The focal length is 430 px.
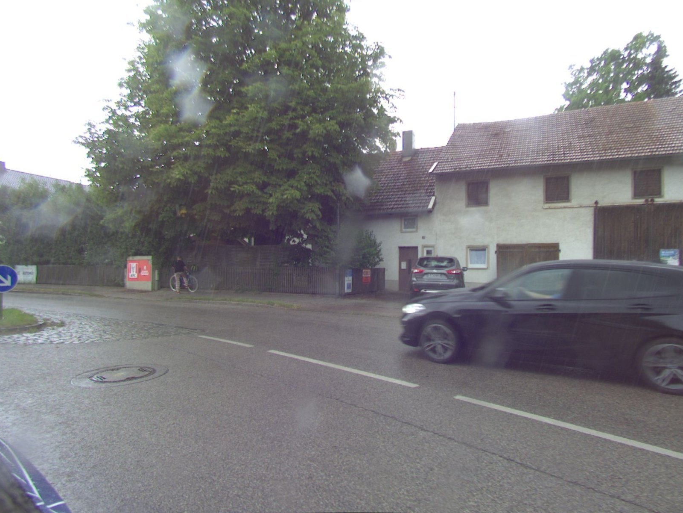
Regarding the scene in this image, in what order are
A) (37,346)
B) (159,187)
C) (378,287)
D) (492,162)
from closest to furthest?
(37,346) < (159,187) < (492,162) < (378,287)

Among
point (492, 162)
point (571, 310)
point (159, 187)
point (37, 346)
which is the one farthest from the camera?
point (492, 162)

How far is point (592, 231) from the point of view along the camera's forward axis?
1611 centimetres

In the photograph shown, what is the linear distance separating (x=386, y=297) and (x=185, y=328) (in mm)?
9019

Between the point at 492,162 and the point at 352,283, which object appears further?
the point at 492,162

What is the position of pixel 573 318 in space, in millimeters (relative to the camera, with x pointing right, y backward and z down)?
(2775, -4995, 721)

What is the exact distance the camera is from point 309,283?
16337 millimetres

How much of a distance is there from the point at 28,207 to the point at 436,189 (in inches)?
856

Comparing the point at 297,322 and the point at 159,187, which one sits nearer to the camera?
the point at 297,322

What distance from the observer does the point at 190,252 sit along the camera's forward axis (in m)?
19.8

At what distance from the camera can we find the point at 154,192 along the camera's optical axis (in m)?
16.1

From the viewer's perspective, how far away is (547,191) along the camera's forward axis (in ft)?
55.6

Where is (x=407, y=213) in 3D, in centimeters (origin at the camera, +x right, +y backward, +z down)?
(303, -1947, -191)

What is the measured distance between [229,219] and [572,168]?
13.5 m

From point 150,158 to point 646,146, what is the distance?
711 inches

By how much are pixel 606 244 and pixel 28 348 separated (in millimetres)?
17641

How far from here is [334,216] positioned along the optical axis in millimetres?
18865

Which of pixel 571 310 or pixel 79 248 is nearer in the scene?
pixel 571 310

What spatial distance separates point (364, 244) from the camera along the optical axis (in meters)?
16.0

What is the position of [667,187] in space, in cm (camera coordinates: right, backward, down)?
(1195, -1510, -246)

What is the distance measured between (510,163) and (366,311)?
9335mm

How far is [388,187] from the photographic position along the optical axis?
2156cm

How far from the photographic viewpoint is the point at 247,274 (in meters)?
18.0
